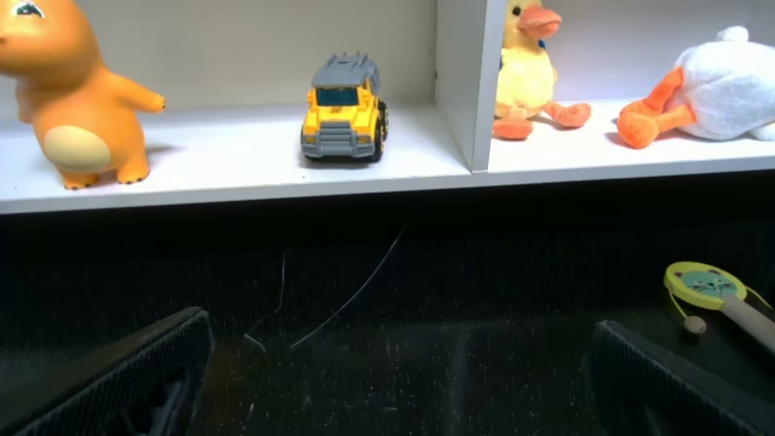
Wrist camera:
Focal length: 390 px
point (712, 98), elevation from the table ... 0.13 m
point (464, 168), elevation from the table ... 0.09 m
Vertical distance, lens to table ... 0.23 m
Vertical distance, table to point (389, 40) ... 0.16 m
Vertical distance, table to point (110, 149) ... 0.12 m
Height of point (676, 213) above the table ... 0.00 m
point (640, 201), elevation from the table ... 0.00 m
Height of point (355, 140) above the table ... 0.12 m
